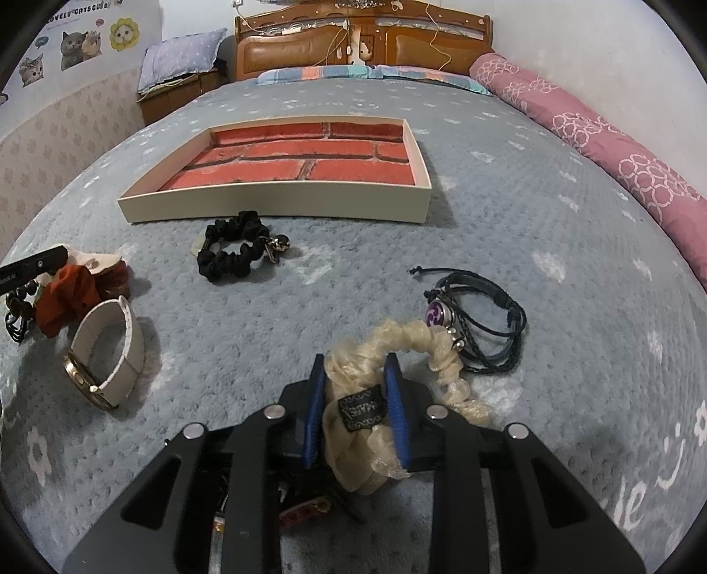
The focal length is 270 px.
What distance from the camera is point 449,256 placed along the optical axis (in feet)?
0.65

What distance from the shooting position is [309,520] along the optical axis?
0.08 metres

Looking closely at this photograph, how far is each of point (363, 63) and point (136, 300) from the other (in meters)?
1.87

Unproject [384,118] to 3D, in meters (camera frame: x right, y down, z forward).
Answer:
(0.045, -0.258, 0.349)

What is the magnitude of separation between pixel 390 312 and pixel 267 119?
1.241ft

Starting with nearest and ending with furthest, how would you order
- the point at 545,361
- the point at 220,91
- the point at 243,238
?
the point at 545,361, the point at 243,238, the point at 220,91

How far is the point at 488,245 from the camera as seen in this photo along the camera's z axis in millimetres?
205

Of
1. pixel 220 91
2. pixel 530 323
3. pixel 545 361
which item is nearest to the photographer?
pixel 545 361

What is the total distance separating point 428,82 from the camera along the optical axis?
3.548 feet

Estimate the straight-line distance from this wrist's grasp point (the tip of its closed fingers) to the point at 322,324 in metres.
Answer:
0.04

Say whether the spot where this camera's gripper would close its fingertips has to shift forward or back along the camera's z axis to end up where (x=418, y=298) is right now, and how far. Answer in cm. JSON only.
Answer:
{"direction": "forward", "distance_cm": 4.2}

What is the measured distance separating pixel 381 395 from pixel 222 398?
0.08 m

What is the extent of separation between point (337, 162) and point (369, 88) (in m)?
0.79

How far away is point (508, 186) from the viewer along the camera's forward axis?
0.28 metres

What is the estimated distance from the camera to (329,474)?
0.08m

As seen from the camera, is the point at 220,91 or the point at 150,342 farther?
the point at 220,91

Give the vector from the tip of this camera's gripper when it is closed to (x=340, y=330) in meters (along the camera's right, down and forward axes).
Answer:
(-0.009, -0.014, 0.026)

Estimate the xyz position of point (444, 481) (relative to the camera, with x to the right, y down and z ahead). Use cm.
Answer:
(2.1, 4.4, 4.9)

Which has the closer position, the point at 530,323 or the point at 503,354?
the point at 503,354

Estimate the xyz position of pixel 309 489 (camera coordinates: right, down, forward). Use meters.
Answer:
(-0.016, 0.070, 0.077)

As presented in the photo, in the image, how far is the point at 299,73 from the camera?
3.542ft

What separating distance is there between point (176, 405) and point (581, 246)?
36.4cm

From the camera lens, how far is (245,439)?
6.1 centimetres

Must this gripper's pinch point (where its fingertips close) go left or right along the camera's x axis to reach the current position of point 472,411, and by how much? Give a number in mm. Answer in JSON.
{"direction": "right", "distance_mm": 47}

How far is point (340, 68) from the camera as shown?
3.555 ft

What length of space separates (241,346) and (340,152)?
0.911ft
